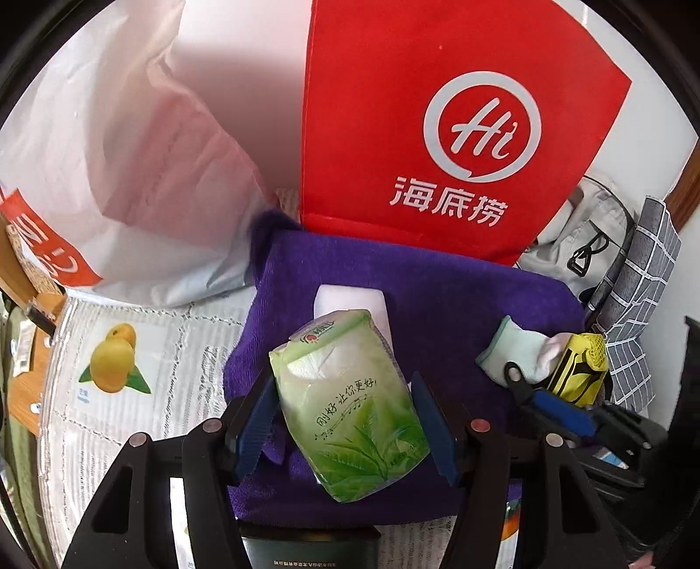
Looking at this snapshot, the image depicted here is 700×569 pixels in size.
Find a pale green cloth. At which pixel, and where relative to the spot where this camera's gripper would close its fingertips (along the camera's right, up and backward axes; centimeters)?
(508, 350), offset (14.9, -0.7, -8.1)

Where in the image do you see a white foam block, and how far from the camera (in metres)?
(351,300), 0.186 metres

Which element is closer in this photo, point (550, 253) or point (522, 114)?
point (522, 114)

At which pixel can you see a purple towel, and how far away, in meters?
(436, 297), 0.233 meters

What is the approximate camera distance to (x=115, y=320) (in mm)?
179

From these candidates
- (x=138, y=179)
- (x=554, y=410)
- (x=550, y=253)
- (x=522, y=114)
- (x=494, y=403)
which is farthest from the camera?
(x=550, y=253)

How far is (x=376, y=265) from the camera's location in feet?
0.719

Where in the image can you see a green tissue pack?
[351,406]

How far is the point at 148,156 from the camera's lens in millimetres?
85

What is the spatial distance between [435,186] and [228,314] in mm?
187

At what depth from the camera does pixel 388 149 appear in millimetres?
148

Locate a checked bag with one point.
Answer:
(647,271)

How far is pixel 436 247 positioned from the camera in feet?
0.732

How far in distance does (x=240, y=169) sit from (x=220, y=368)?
0.145 meters

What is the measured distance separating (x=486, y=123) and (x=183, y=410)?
11.12 inches

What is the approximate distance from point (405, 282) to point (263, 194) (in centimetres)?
13.8

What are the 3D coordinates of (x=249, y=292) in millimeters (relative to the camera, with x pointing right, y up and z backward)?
(-82, 10, -218)

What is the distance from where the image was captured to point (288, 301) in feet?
0.629

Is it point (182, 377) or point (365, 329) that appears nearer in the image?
point (365, 329)

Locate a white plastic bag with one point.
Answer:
(109, 152)

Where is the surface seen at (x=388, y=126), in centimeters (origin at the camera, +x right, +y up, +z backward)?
(2.5, 10.5, -13.3)

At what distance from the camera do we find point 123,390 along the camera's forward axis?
0.508ft

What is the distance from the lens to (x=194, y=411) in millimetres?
164
